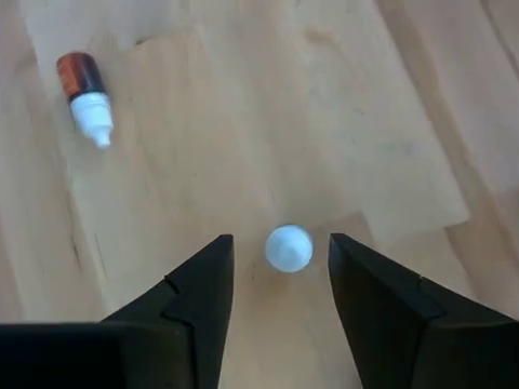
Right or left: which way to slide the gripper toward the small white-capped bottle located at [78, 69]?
left
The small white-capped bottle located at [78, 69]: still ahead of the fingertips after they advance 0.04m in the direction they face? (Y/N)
Y
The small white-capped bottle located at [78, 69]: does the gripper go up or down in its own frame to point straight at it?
up
